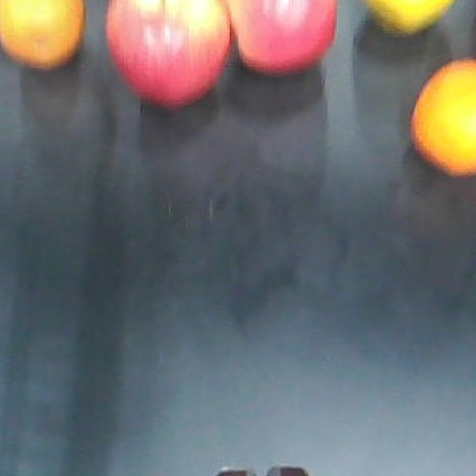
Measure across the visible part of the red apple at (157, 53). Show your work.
Actual size ≈ 8.8 cm
Opposite edges: (112, 53), (228, 53)
Size in the image = 228 − 112 = 116 px
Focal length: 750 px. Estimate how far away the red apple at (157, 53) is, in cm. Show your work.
Depth = focal length × actual size / size in the image = 750 × 8.8 / 116 = 56.9 cm
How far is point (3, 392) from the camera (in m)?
0.52
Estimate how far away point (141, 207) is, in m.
0.58
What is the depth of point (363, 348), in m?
0.53
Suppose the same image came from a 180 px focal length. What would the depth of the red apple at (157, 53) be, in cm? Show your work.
Depth = focal length × actual size / size in the image = 180 × 8.8 / 116 = 13.7 cm
